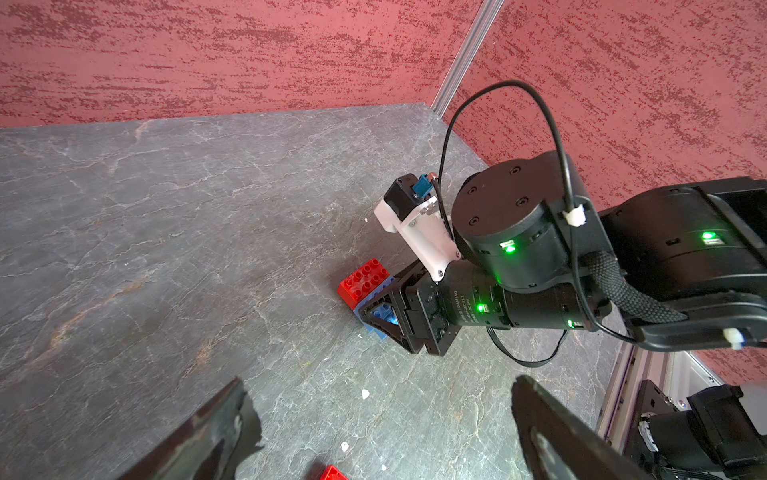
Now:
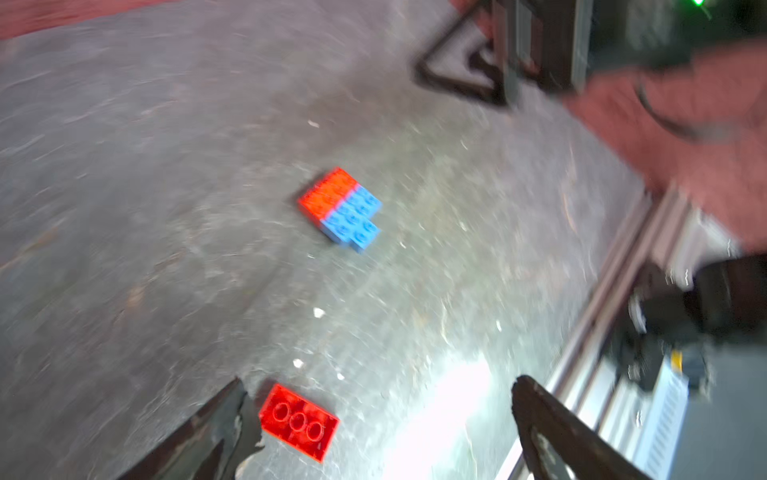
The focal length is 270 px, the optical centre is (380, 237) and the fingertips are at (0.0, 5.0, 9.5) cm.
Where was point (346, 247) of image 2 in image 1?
[390, 332]
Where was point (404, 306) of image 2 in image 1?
[441, 398]
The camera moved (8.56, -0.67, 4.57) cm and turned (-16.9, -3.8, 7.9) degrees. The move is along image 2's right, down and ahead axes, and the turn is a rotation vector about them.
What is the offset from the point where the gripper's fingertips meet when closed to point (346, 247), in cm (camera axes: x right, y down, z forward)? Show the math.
Match in image 1: (390, 332)
Lens distortion: small
With the camera's turn undone = (390, 332) rotated by (16.9, 3.8, -7.9) degrees = (414, 246)
Shift in x = 414 − 346 = 68 px
Pixels from centre = 414 − 380 = 34 px
Depth = (focal length × move right − pixels from centre × move ahead) / shift = (270 × 8.56 − 34 × 4.57) / 68 = (2311.2 − 155.38) / 68 = 2155.82 / 68 = 31.7 cm
Right of the camera = (x − centre x) × depth / focal length = (346 − 380) × 31.7 / 270 = -4.0 cm
Down from the camera = (y − centre y) × depth / focal length = (247 − 237) × 31.7 / 270 = 1.2 cm
From the fingertips = (right, down, depth) − fingertips = (-4.0, 1.2, 31.7) − (0.0, 5.0, 9.5) = (-4.0, -3.8, 22.2) cm
Is that point where the fingertips would close? no
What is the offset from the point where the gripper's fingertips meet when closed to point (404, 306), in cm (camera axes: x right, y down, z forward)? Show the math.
Match in image 1: (441, 398)
Lens distortion: small
With the camera's turn undone = (441, 398) rotated by (16.9, 3.8, -7.9) degrees = (467, 296)
Shift in x = 467 − 404 = 63 px
Pixels from centre = 467 − 380 = 87 px
Depth = (focal length × move right − pixels from centre × move ahead) / shift = (270 × 8.56 − 87 × 4.57) / 63 = (2311.2 − 397.59) / 63 = 1913.61 / 63 = 30.4 cm
Right of the camera ≈ 2.6 cm
Down from the camera ≈ 7.2 cm
From the fingertips = (right, down, depth) − fingertips = (2.6, 7.2, 30.4) − (0.0, 5.0, 9.5) = (2.6, 2.2, 20.9) cm
Is that point where the fingertips would close? no
